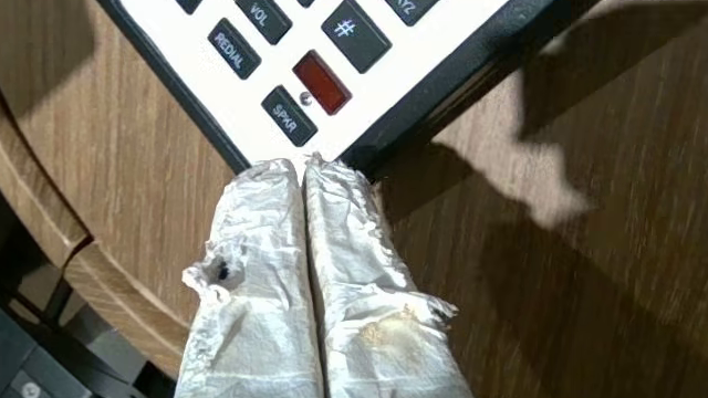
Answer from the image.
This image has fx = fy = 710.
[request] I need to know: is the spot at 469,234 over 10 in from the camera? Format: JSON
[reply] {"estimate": false}
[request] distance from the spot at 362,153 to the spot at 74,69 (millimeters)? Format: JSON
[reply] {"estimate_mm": 121}
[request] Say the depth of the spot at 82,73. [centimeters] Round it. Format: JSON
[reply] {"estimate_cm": 23}
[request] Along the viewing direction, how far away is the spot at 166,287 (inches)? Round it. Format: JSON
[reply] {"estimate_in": 9}
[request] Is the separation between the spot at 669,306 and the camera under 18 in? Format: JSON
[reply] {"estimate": true}
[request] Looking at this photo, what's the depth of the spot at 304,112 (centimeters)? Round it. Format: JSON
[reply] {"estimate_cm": 18}
